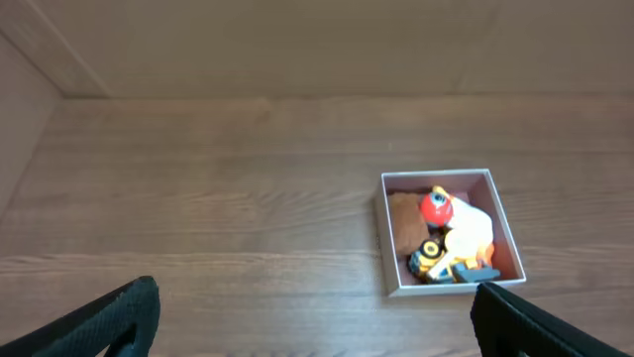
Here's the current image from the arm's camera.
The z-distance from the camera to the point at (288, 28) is 59 centimetres.
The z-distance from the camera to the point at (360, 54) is 65 centimetres.
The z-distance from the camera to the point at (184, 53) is 64 centimetres.
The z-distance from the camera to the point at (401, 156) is 68 centimetres.
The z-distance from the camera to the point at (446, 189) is 62 centimetres.
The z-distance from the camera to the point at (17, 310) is 53 centimetres.
